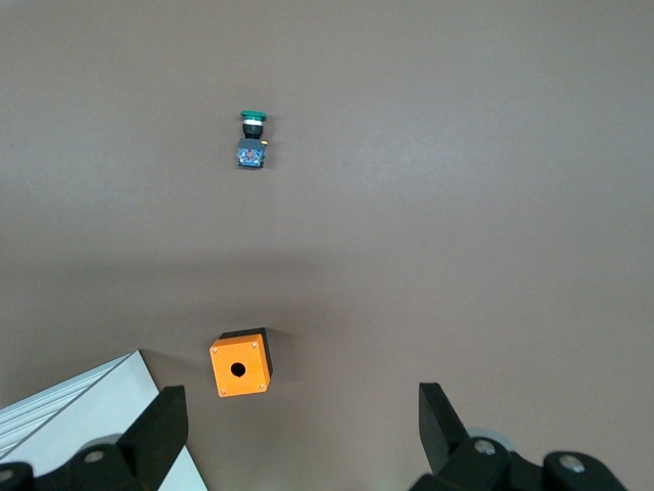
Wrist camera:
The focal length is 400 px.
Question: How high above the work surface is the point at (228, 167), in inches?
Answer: ~0.0 inches

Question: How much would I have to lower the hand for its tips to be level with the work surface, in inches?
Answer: ~17.8 inches

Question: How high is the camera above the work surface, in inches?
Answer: ~23.8 inches

